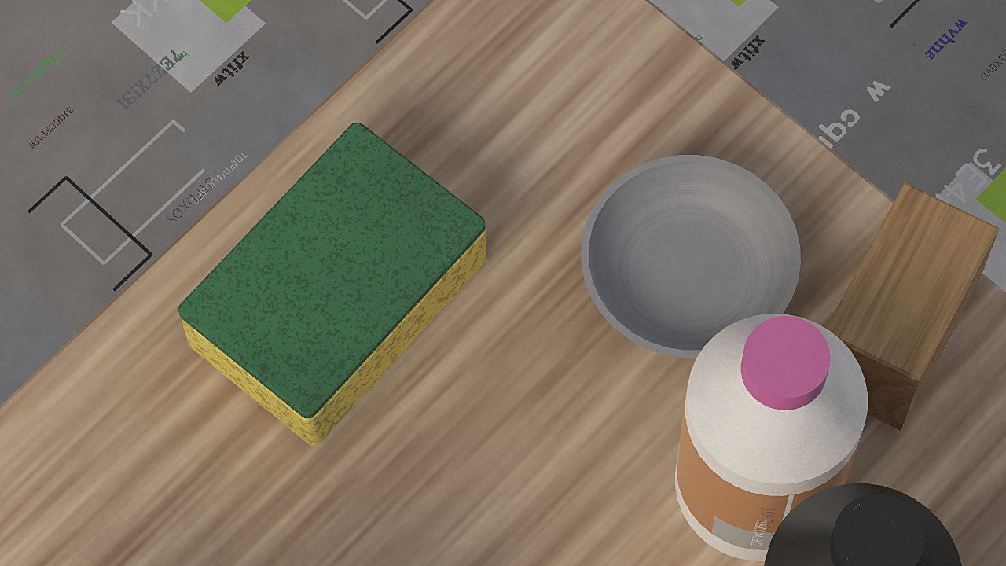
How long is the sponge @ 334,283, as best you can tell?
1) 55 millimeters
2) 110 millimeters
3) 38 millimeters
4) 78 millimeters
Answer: 2
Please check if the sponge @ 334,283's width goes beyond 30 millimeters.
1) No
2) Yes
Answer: 2
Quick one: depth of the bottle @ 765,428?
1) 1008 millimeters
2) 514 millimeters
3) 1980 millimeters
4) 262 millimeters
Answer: 1
